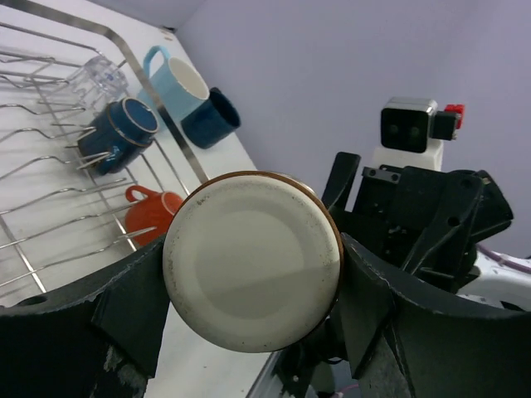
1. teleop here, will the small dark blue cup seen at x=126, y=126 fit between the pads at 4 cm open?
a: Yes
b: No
b
